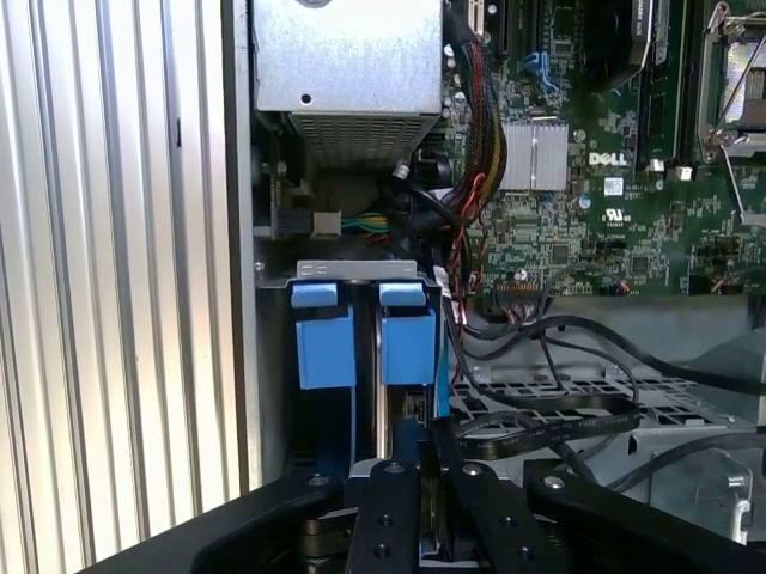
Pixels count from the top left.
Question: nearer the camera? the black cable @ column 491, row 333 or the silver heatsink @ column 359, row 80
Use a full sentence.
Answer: The nearer to the camera, of the black cable @ column 491, row 333 and the silver heatsink @ column 359, row 80, is the silver heatsink.

